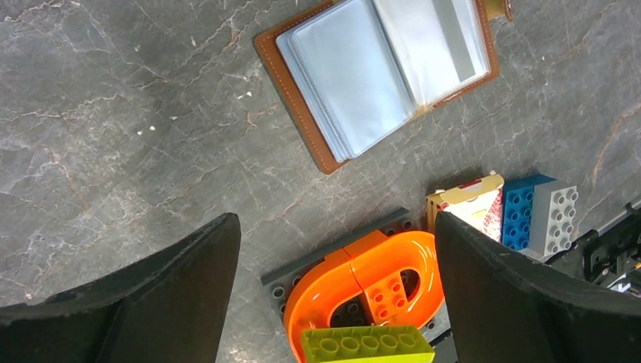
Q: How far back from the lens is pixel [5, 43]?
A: 19.8 centimeters
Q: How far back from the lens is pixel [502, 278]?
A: 8.4 centimeters
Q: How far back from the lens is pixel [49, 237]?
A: 23.1 centimeters
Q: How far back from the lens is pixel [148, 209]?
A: 24.6 centimeters
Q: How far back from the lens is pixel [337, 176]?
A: 28.7 centimeters
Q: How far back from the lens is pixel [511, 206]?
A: 33.7 centimeters
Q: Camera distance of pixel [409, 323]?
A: 31.8 centimeters
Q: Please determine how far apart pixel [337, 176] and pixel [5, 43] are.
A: 20.1 centimeters
